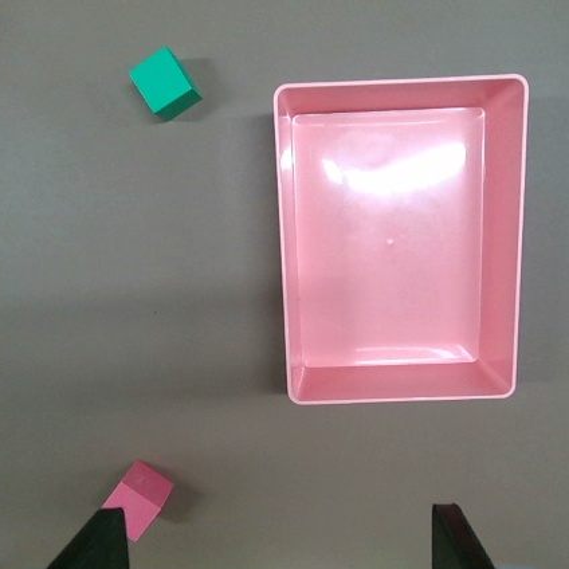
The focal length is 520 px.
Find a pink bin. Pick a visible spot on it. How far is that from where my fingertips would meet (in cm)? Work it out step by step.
Where the fingertips would meet: at (280, 513), depth ≈ 16.4 cm
Pink bin: at (399, 392), depth ≈ 57.4 cm
Ahead = object depth - fingertip depth = 57.4 - 16.4 = 41.0 cm
Right of the fingertips ≈ 10.4 cm
Down from the fingertips ≈ 1.6 cm
Distance = √(ahead² + right² + down²) = √(41.0² + 10.4² + 1.6²) = 42.3 cm
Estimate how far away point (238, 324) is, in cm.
64.2
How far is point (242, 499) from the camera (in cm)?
69.7
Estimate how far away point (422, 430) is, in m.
0.668
